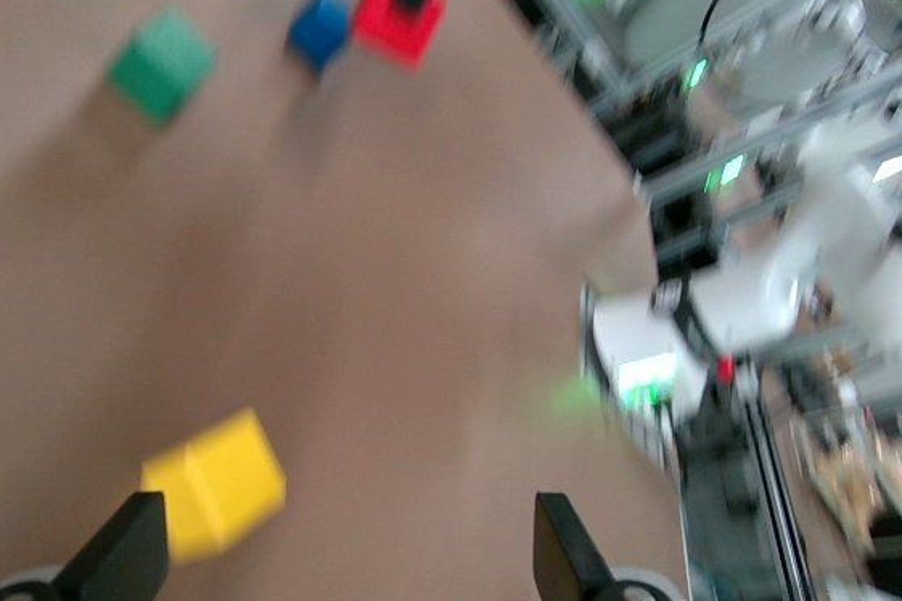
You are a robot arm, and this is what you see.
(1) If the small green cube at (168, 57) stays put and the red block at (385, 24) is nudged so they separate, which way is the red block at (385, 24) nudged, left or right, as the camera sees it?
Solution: right
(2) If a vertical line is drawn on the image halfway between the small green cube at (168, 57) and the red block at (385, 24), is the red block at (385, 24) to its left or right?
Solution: right
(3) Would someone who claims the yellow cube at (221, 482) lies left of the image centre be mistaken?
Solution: no
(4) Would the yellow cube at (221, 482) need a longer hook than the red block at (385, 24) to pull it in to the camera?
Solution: no
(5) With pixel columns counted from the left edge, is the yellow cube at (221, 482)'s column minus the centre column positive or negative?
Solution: negative
